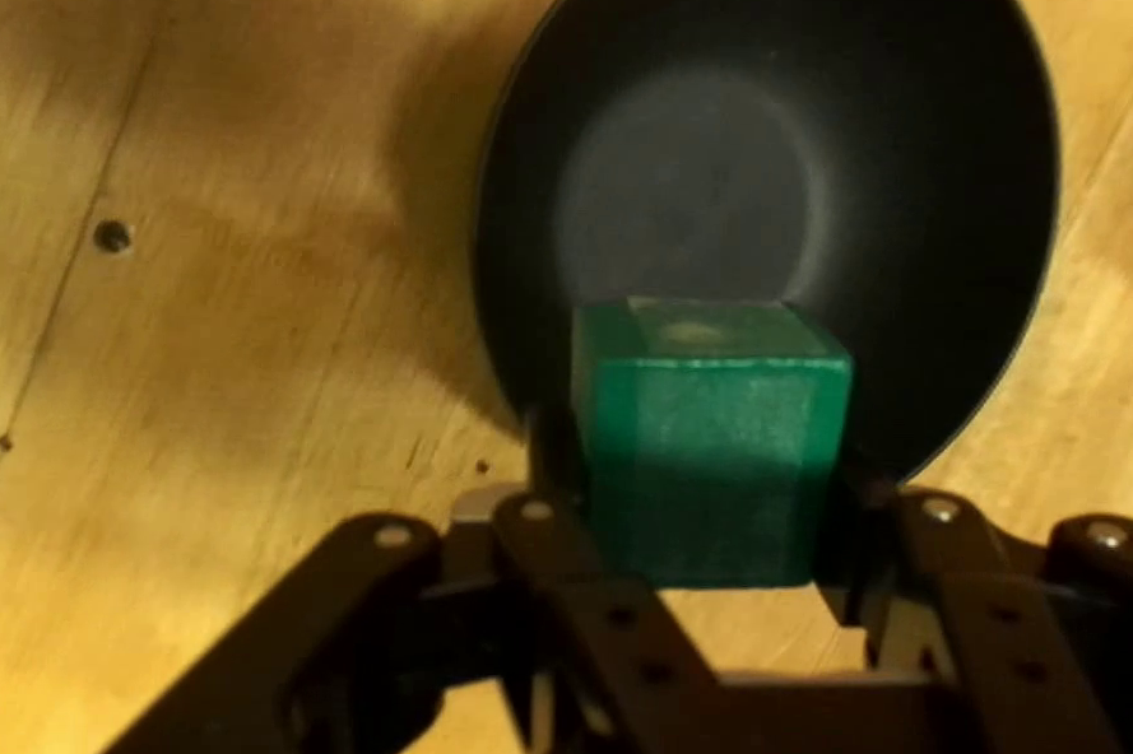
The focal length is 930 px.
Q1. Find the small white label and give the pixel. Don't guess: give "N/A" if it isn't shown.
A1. N/A

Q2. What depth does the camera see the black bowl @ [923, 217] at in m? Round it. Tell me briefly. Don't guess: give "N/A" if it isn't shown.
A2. Around 0.30 m.

